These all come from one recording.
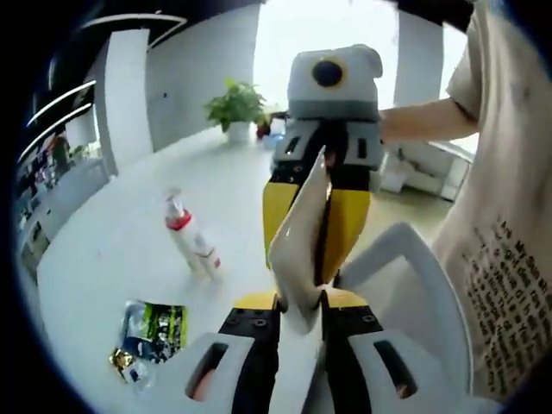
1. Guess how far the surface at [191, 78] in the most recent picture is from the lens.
185.2 centimetres.
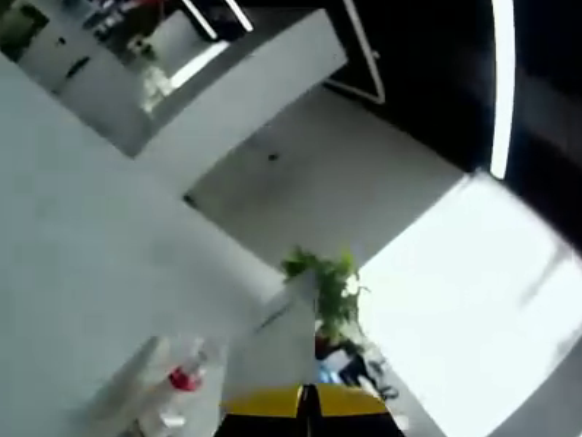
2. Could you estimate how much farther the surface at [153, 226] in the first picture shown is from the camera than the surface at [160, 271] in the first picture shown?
9.8 centimetres.
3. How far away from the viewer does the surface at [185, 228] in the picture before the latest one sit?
23.0 centimetres.
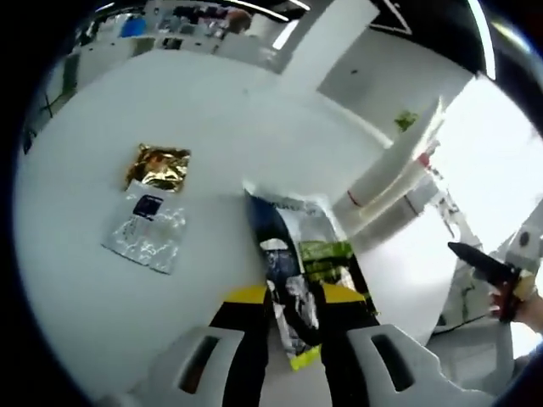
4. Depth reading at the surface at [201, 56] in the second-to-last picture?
468.1 centimetres.
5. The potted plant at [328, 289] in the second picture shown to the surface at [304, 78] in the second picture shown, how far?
239.8 centimetres.
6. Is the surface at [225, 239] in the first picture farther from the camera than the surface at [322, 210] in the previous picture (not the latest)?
Nope.
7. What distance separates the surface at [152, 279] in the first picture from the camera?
26.7 centimetres.
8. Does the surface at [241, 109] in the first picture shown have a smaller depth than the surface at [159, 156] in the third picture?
Nope.
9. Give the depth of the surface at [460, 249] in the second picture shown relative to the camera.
230.1 centimetres.
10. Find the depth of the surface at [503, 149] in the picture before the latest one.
204.2 centimetres.
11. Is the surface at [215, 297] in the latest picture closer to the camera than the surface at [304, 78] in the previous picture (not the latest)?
Yep.
